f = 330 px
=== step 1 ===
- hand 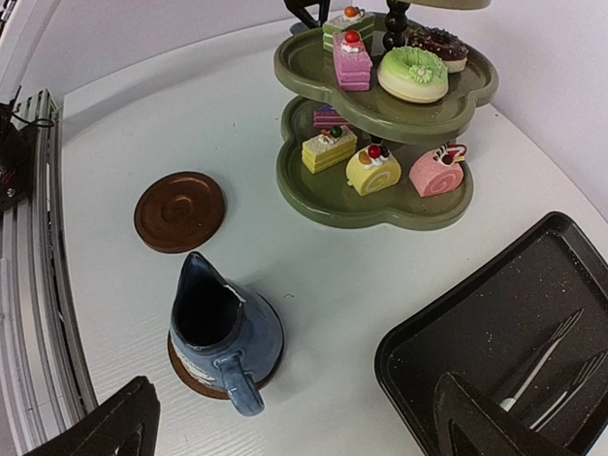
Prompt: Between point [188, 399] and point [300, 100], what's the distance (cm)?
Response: 41.2 centimeters

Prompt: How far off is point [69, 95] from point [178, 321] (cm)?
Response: 60.9 centimeters

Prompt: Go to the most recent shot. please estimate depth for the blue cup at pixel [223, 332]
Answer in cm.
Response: 22.4 centimeters

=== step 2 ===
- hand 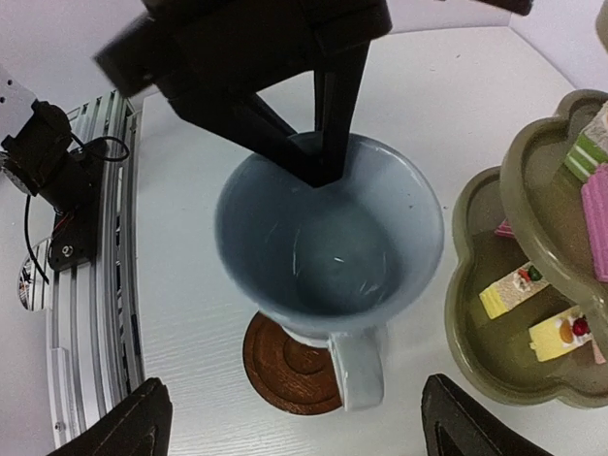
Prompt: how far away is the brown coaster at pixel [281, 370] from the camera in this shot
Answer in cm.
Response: 25.9 centimeters

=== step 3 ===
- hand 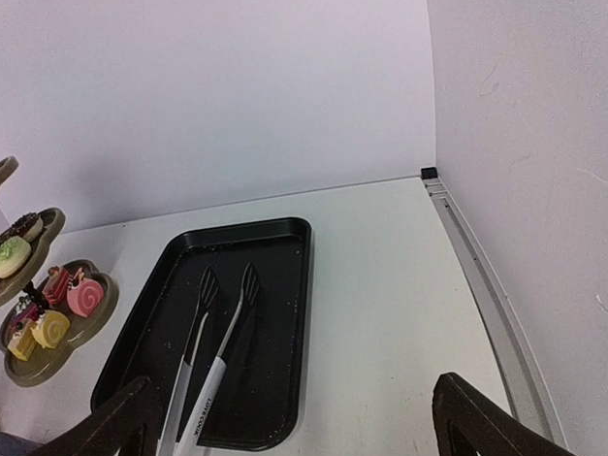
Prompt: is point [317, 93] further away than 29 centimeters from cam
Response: yes

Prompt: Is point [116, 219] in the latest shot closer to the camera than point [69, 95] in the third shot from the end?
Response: no

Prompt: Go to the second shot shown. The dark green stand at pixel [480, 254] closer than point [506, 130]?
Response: yes

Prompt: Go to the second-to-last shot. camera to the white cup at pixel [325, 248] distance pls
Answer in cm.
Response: 16.9 centimeters

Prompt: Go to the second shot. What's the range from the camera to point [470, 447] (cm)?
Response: 6.0 centimeters

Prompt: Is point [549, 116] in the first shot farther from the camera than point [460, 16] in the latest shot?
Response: yes

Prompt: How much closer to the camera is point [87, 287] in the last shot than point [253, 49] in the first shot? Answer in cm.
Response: 14.8 centimeters

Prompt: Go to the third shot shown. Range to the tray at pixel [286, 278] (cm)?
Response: 43.9 centimeters

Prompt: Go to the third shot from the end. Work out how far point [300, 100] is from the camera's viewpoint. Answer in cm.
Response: 46.7 centimeters

